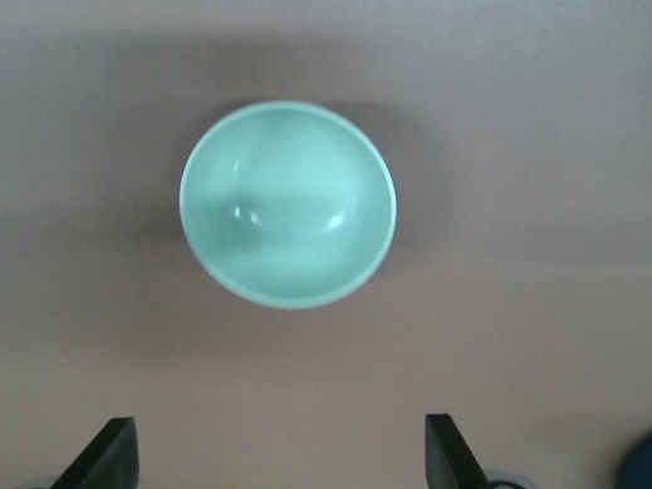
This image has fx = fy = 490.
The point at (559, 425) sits 436mm from the camera.
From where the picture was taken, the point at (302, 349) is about 414mm away.
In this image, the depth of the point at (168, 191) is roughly 359mm.
